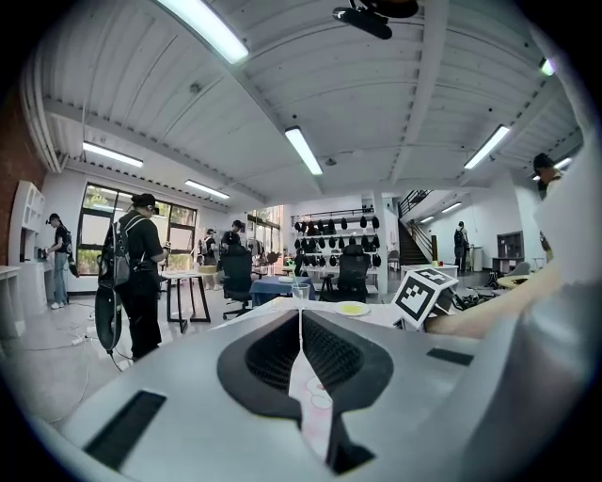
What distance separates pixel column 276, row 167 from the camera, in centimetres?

300 centimetres from the camera.

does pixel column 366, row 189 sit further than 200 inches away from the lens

No.

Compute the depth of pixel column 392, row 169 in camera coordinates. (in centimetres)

I'd say 288 centimetres.

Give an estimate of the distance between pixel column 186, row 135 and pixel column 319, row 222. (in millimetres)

Around 3268 millimetres, point to point.

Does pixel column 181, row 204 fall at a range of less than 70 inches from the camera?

No.

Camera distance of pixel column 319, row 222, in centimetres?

Its depth is about 350 centimetres.

